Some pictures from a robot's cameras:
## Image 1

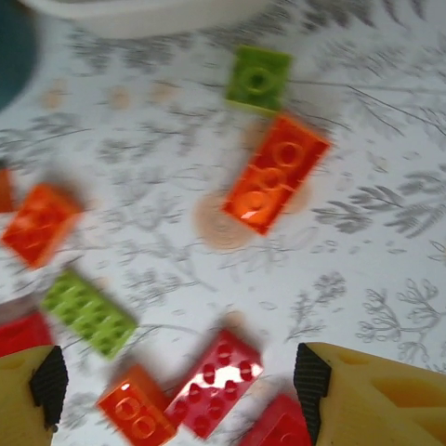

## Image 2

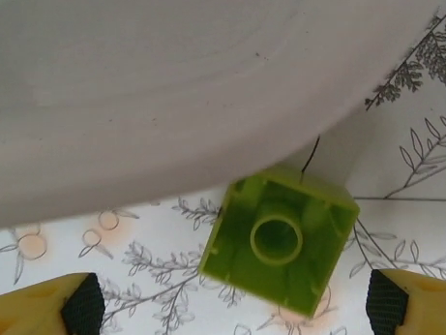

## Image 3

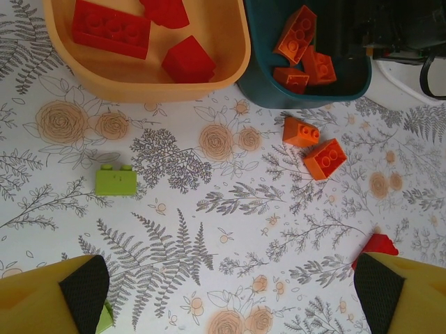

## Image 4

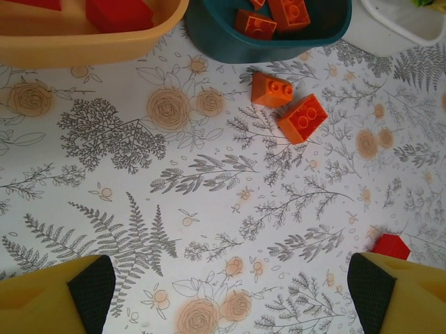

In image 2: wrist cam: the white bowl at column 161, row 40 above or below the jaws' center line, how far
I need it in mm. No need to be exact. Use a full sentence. In the end effector frame, the vertical misalignment between the approach axis and the white bowl at column 161, row 40 is 53 mm up.
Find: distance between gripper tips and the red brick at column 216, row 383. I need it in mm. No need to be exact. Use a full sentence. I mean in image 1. The distance separating the red brick at column 216, row 383 from the fingertips is 147 mm.
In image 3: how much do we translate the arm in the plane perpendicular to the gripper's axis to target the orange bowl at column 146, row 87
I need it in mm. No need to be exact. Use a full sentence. In the plane perpendicular to the gripper's axis, the tool must move to align with the orange bowl at column 146, row 87 by 62 mm left and 37 mm up.
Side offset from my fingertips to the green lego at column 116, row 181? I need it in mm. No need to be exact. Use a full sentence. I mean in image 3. In the left-right direction, the green lego at column 116, row 181 is displaced from the claw by 91 mm left.
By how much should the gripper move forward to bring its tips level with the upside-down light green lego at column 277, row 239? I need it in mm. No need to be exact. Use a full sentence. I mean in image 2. Looking down the gripper's axis, the fingertips are behind the upside-down light green lego at column 277, row 239 by 11 mm.
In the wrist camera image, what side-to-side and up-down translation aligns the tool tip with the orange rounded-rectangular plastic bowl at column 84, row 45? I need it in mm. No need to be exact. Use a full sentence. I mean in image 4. In the wrist camera view, aligning the jaws with the orange rounded-rectangular plastic bowl at column 84, row 45 takes a move of 89 mm left and 67 mm up.
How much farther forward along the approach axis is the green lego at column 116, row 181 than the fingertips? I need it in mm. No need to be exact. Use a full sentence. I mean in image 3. The gripper's remaining advance to be level with the green lego at column 116, row 181 is 123 mm.
